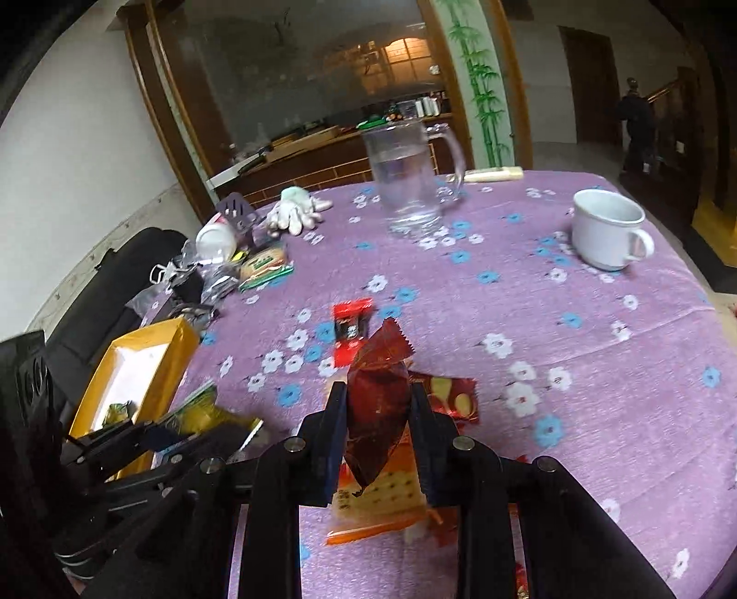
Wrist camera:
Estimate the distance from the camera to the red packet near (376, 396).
11.1 cm.
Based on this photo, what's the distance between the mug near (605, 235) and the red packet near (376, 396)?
25.9 cm.
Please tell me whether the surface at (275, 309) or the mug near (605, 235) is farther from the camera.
The surface at (275, 309).
